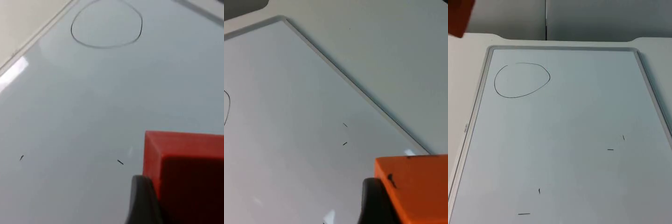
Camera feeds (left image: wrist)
- checking depth order, the red cube located at <200, 173> or the spot at <35, 108> nearer the camera?
= red cube located at <200, 173>
- Check whether the distance from the camera to the spot at <139, 81> is below 20 centimeters. (Y/N)
= N.
- how far between the red cube located at <200, 173> and the spot at <219, 157>
I need it in cm.
= 0.8
- From this vantage point, how far off is the spot at <197, 115> (cm)?
= 45.7
- Which one is closer to the lens, the spot at <219, 157> or the spot at <44, 26>, in this image?
= spot at <219, 157>
- Estimate depth: the spot at <169, 208>. I need it in cm.
= 9.4
